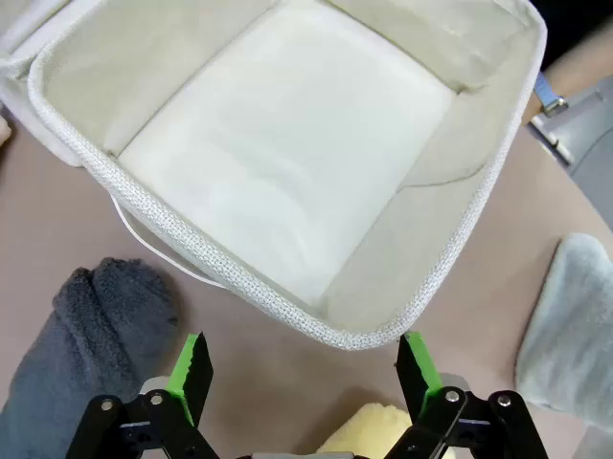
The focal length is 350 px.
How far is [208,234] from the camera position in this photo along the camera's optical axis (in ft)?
0.822

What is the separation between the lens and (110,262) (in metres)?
0.193

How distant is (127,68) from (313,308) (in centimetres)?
21.3

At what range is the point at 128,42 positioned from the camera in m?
0.171

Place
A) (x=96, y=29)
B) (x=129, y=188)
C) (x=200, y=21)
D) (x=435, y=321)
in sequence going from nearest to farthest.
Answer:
(x=129, y=188) → (x=96, y=29) → (x=200, y=21) → (x=435, y=321)

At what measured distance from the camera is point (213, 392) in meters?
0.231

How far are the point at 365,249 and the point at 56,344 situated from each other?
215 mm

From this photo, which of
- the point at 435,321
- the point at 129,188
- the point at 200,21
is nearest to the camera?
the point at 129,188

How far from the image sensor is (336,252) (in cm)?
26.2

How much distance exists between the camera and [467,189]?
0.148 metres

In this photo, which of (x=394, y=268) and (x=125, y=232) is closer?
(x=394, y=268)

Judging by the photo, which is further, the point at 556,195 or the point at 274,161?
the point at 556,195

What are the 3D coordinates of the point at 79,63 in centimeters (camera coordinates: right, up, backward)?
(-12.6, 9.7, -14.6)

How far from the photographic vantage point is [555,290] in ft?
0.894

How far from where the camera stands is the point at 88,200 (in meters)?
0.239

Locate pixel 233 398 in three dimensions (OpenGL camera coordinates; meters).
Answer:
(-0.054, -0.118, -0.233)

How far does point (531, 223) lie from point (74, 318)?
1.281 ft

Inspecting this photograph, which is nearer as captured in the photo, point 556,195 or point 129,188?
point 129,188

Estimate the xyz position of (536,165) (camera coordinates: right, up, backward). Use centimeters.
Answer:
(25.2, 7.8, -31.8)

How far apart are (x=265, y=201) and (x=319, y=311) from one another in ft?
0.298

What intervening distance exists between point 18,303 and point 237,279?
23.9 centimetres

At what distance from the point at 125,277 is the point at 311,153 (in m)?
0.168

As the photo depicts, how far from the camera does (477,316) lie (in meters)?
0.275
